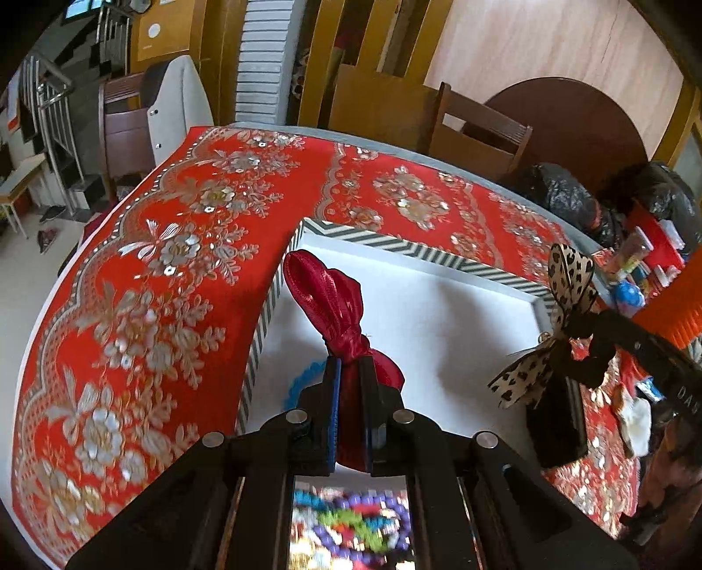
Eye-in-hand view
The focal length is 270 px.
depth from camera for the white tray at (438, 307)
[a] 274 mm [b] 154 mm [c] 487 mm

[a]

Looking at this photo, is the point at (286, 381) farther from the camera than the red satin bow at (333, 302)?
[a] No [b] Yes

[b]

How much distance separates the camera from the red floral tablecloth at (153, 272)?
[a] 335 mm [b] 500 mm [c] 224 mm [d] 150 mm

[c]

